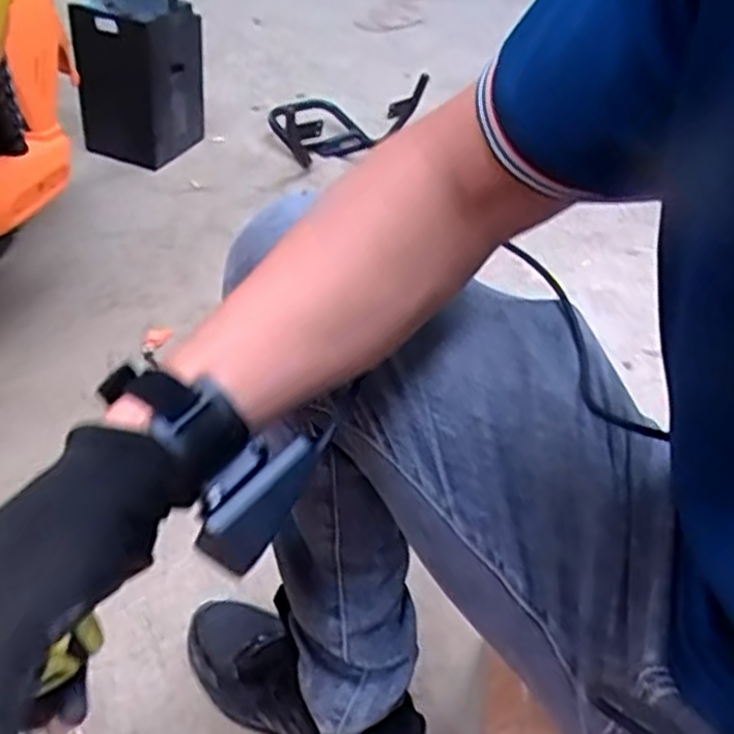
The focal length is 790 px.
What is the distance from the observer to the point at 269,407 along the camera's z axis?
376 millimetres

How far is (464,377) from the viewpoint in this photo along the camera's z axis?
47.3 centimetres

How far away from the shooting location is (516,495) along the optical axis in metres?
0.460

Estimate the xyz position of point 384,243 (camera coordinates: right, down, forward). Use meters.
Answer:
(0.009, -0.062, 0.395)

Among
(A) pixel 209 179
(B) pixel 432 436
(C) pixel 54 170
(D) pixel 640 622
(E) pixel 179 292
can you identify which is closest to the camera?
(D) pixel 640 622

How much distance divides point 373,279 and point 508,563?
0.187m

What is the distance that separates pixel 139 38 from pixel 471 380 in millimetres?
1096

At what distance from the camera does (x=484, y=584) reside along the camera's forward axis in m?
0.474

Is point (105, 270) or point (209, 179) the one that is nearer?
point (105, 270)

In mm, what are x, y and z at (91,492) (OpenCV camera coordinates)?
(-115, 53, 328)

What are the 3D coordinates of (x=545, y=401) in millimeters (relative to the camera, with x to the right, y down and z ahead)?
(104, 20, 458)

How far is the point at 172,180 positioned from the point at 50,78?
404 millimetres

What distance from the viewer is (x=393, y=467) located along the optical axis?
1.596ft

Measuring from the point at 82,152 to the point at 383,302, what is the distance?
1247mm

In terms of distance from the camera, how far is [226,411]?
0.362m

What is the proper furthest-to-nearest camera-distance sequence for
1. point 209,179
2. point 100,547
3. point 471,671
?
point 209,179 > point 471,671 > point 100,547

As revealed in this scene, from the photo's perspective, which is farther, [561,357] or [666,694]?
[561,357]

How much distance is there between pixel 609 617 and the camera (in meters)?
0.402

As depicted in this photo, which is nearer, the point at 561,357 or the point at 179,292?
the point at 561,357

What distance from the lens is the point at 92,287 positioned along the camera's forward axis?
1.177 meters

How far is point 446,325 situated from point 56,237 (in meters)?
0.967

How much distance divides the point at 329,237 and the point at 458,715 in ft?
1.714

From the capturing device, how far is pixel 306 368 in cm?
38.5
